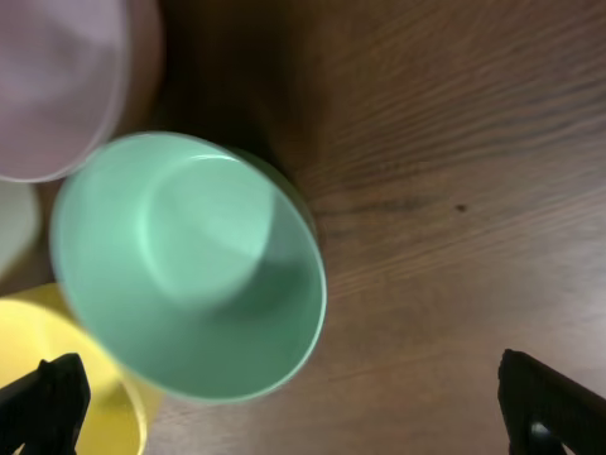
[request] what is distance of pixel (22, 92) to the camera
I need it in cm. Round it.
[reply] The camera is 20 centimeters from pixel (22, 92).
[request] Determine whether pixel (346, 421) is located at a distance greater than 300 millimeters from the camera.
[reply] no
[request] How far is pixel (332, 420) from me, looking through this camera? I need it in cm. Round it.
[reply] Depth: 23 centimeters.
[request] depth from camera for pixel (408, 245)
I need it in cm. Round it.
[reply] 19 centimeters.
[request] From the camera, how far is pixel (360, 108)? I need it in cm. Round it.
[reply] The depth is 17 centimeters.
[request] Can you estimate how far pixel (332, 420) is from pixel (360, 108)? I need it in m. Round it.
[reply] It's about 0.17 meters.
